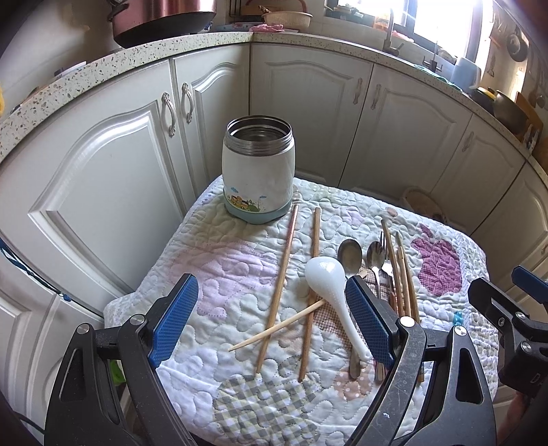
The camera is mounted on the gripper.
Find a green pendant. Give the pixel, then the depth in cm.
There isn't a green pendant in this view.

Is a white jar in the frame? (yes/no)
yes

